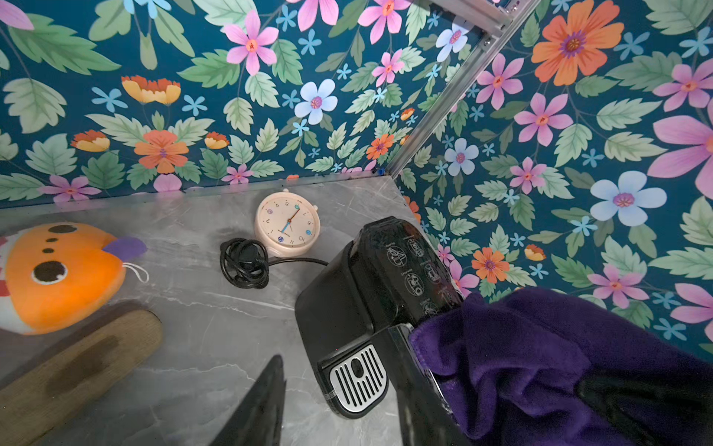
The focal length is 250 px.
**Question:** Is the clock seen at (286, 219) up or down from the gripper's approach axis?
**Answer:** down

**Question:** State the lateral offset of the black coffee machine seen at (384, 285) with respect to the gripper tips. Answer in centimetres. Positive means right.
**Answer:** 4.2

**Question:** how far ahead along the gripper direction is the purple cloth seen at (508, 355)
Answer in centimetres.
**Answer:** 5.5

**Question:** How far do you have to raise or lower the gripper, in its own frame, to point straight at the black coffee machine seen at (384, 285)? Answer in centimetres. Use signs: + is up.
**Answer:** -8.5

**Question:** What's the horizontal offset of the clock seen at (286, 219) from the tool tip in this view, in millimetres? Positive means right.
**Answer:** -115

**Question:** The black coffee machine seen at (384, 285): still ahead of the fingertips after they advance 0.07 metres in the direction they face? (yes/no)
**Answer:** Yes

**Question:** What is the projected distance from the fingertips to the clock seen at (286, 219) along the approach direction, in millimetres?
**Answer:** 379

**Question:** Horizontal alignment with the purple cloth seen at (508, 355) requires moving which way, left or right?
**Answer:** right

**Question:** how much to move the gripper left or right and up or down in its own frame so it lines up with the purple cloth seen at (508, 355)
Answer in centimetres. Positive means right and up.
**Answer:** (11.5, -6.8)

